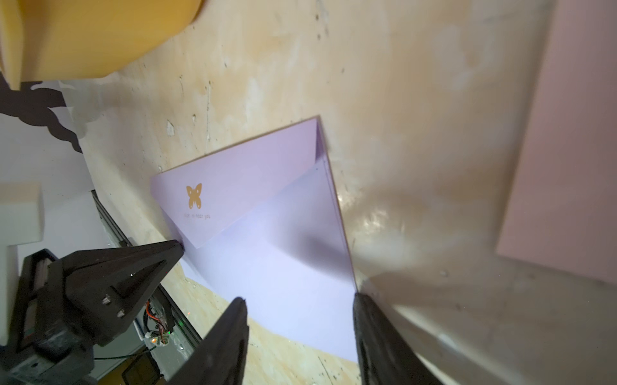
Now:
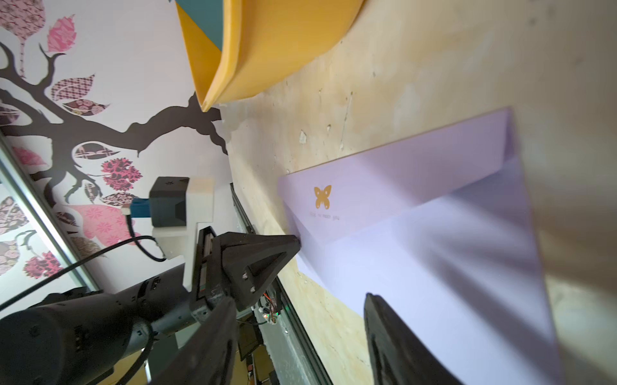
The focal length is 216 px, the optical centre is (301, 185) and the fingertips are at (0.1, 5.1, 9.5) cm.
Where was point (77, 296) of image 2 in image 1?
out of view
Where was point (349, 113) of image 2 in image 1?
[210, 102]
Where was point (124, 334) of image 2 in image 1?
out of view
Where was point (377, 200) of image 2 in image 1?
[241, 195]
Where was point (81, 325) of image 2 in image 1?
out of view
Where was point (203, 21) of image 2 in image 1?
out of view
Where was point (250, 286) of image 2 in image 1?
[117, 311]
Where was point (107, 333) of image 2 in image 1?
out of view
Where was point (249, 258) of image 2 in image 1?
[111, 277]
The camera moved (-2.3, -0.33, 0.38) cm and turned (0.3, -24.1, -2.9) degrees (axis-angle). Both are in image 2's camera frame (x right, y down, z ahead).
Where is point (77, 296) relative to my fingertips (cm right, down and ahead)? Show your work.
In image 1: out of view, so can't triangulate
Estimated depth ≈ 21.5 cm
Right of the camera ≈ -22.2 cm
Down from the camera ≈ 10.4 cm
Offset = (right, down, depth) - fingertips = (-22.2, 10.4, 21.5) - (0.1, 5.1, 9.5) = (-22.3, 5.3, 12.0) cm
If I closed now, would that point be between the fingertips? no
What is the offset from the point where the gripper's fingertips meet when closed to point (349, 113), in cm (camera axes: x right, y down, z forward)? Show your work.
In image 1: (210, 102)
Lens distortion: small
Corrected for the turn = (210, 102) rotated by (-0.3, 24.1, 2.9) degrees = (310, 108)
Shift in x = 310 - 349 = -39 px
Pixels from centre = 310 - 301 = 9 px
Depth = (focal length * move right - pixels from centre * move ahead) / shift = (216 * (-2.3) - 9 * 0.38) / (-39) = (-496.8 - 3.42) / (-39) = -500.22 / (-39) = 12.8 cm
Right of the camera ≈ 2.9 cm
Down from the camera ≈ -4.0 cm
Offset = (right, down, depth) - fingertips = (2.9, -4.0, 12.8) - (0.1, 5.1, 9.5) = (2.8, -9.1, 3.3) cm
If I closed now, would that point be between the fingertips? no
